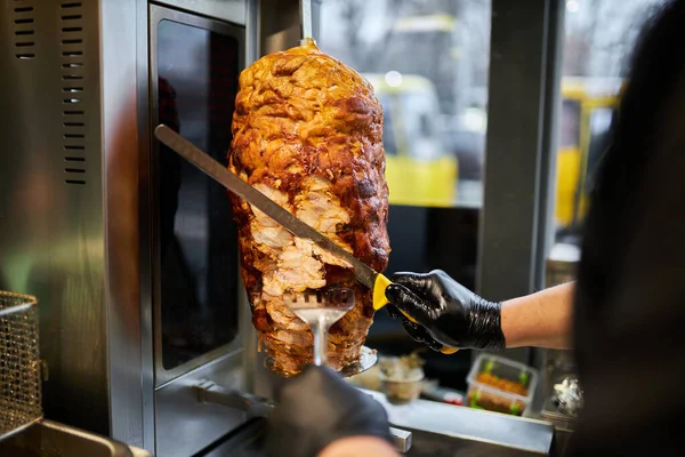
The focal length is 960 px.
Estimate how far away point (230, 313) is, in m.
1.598
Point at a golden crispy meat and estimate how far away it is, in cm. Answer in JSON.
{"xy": [312, 182], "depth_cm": 130.2}
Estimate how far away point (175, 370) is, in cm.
146.7
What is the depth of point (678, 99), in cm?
97.8
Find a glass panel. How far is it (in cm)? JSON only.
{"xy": [193, 192], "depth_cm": 149.0}
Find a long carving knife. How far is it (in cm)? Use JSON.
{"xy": [277, 214], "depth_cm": 125.6}
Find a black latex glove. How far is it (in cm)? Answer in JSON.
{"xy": [445, 312], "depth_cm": 135.9}
